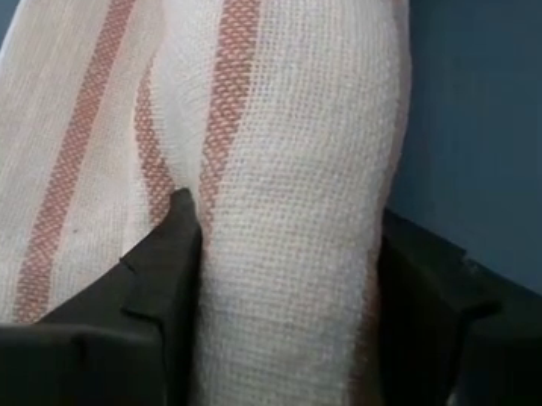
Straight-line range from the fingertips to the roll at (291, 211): 3.0 cm.
